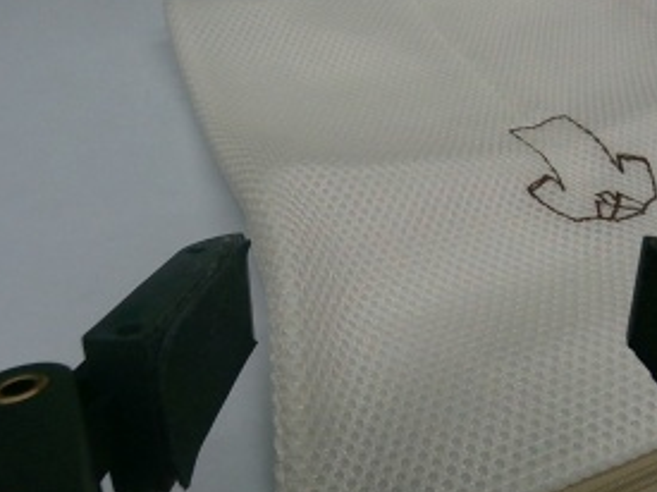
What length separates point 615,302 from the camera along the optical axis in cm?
18.2

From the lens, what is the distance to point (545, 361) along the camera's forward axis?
170 mm

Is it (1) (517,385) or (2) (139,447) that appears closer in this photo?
(2) (139,447)

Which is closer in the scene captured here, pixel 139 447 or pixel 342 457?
pixel 139 447

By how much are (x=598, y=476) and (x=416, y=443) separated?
0.055 meters

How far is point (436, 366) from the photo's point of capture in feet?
0.571

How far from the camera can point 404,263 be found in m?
0.199

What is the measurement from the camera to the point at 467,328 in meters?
0.182

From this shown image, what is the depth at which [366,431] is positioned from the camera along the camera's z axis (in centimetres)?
16.2

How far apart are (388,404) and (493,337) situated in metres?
0.045

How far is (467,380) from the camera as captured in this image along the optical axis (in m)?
0.170

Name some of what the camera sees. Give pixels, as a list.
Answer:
- cream mesh bag (459, 247)
- small dark stitched motif (588, 170)

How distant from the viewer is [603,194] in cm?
21.5

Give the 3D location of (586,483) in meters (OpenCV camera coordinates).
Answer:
(0.076, 0.070, 0.145)

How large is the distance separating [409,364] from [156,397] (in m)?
0.119

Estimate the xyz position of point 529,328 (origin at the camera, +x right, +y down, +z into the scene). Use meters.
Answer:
(0.072, 0.030, 0.179)
